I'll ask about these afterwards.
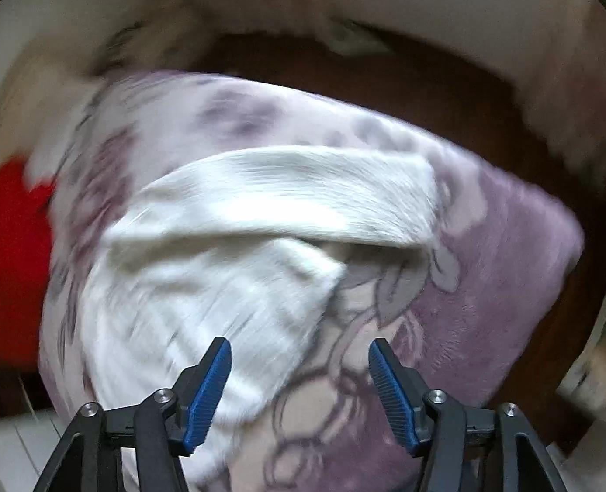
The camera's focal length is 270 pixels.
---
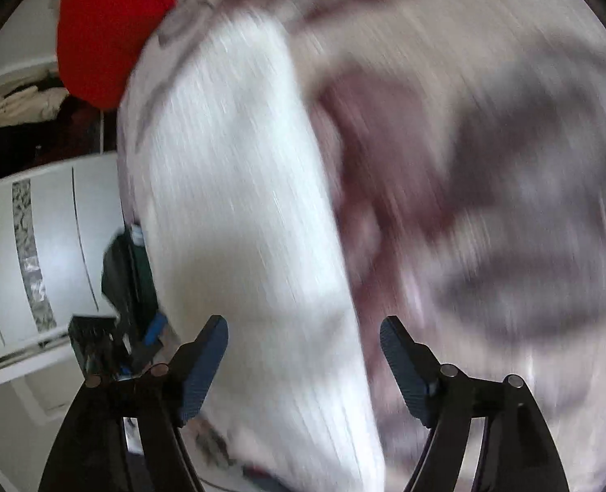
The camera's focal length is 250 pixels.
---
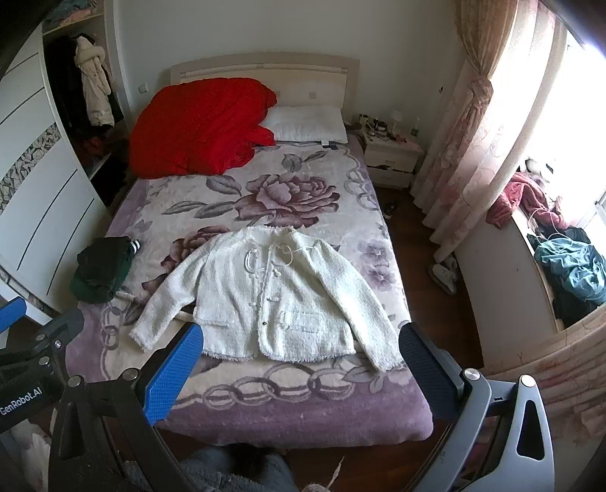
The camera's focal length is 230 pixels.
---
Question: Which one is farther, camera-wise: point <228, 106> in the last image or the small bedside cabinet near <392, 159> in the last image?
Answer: small bedside cabinet near <392, 159> in the last image

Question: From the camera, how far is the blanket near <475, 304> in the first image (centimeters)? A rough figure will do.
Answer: 29

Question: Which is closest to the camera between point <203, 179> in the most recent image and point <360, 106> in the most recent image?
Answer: point <203, 179> in the most recent image

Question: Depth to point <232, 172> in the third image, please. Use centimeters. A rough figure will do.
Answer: 120

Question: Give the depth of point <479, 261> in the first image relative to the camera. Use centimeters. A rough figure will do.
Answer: 30

